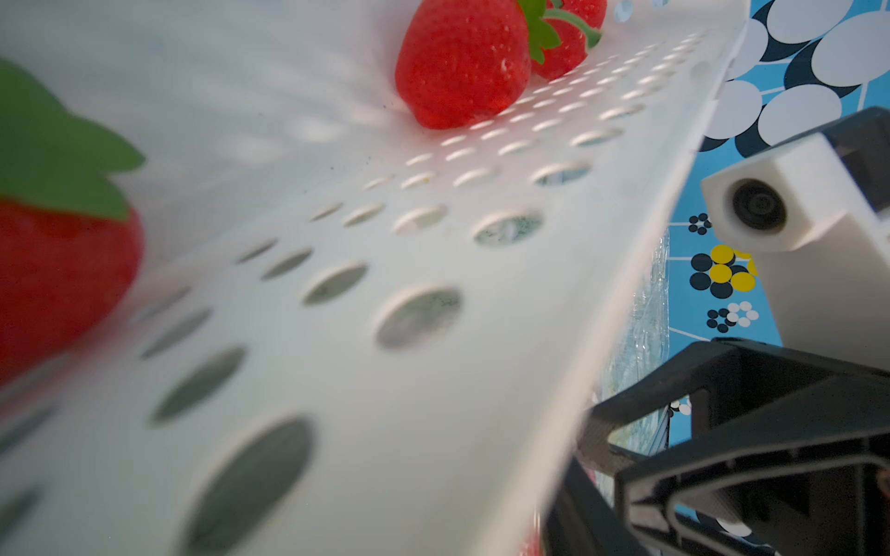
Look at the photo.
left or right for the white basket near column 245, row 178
left
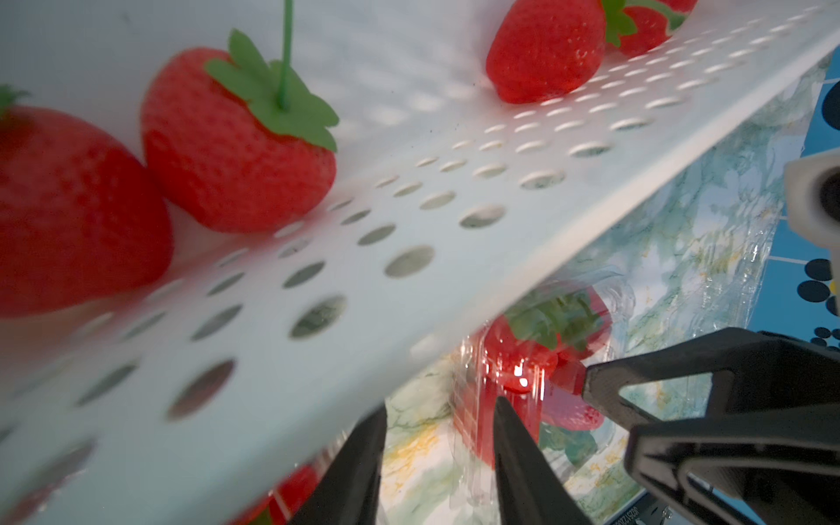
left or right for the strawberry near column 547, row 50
right
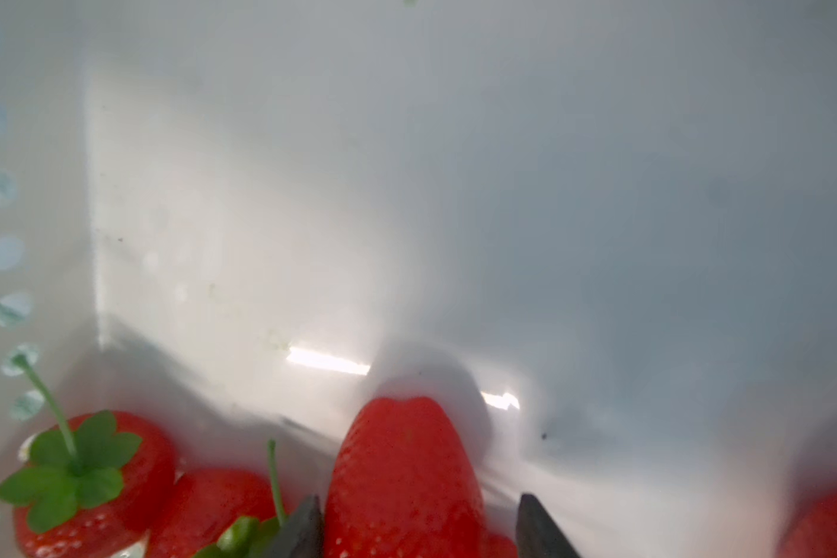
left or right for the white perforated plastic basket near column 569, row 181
right
